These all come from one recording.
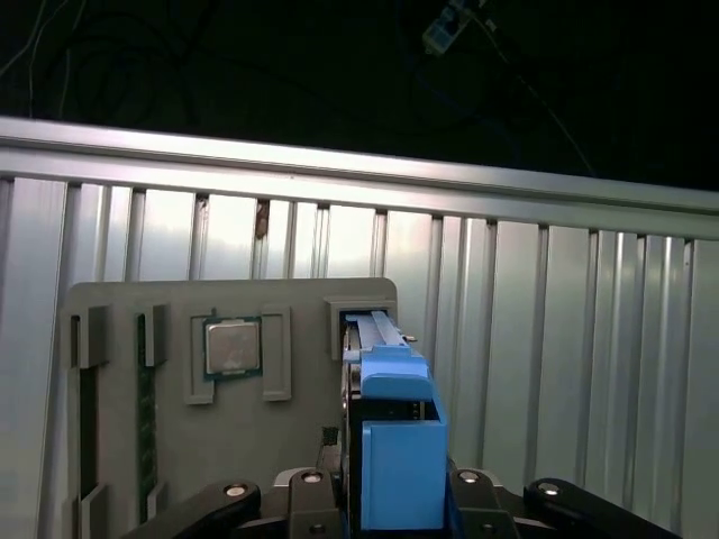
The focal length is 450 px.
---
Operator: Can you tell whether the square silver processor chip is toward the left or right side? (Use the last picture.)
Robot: left
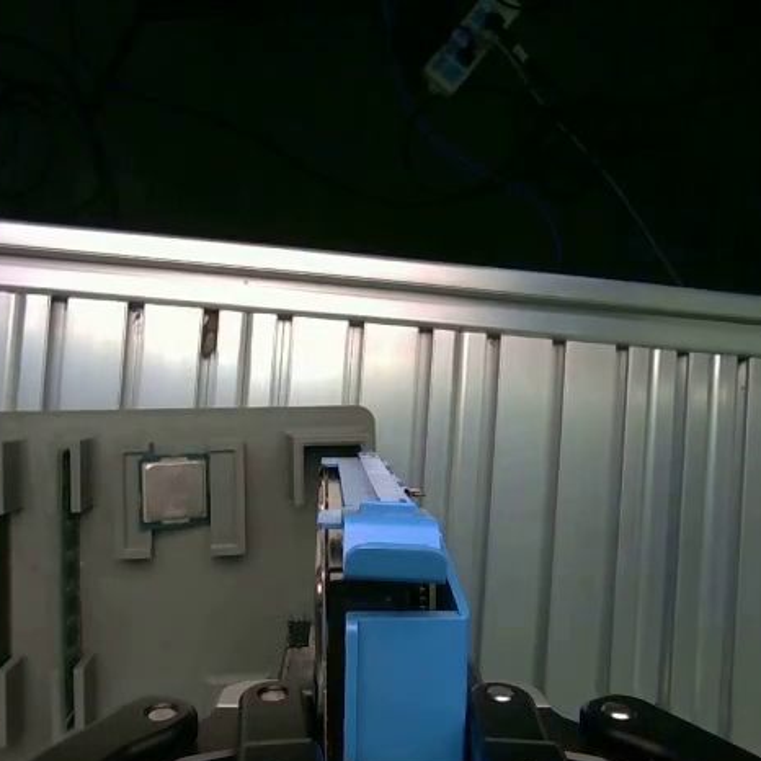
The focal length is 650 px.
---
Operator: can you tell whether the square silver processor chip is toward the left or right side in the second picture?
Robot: left
